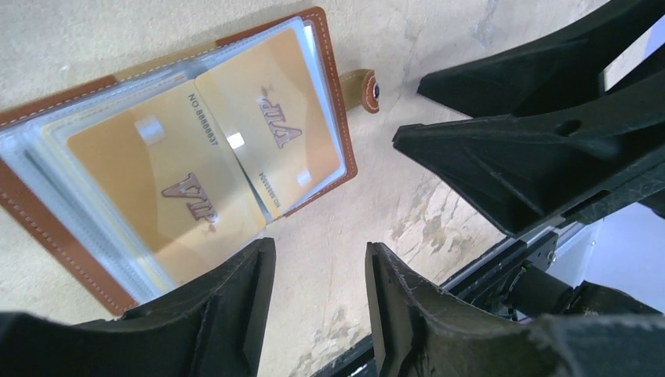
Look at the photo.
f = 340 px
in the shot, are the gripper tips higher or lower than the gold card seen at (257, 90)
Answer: Lower.
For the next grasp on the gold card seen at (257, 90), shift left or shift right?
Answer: Left.
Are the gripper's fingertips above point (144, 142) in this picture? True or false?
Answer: False.
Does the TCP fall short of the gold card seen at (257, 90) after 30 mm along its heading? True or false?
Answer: True.
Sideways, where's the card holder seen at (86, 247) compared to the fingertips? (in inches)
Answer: Left by 3.9 in.
